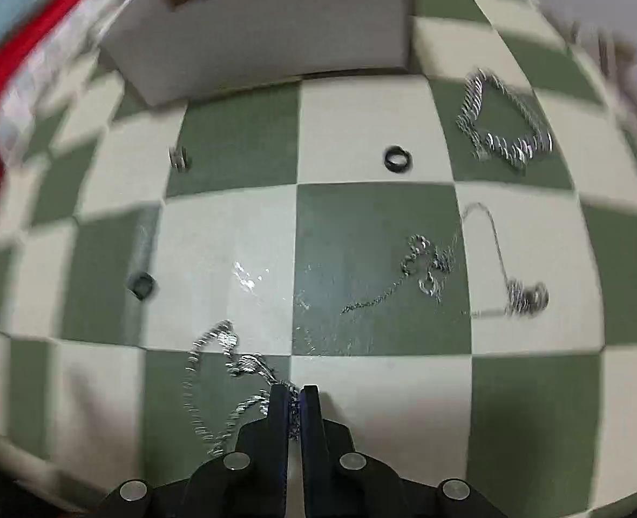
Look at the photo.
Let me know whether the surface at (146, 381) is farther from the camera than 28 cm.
no

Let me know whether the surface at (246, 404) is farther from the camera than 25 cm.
no

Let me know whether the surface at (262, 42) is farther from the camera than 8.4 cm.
yes

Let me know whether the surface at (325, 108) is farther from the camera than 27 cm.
no

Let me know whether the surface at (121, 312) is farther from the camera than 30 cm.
no

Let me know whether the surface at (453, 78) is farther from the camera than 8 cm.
yes

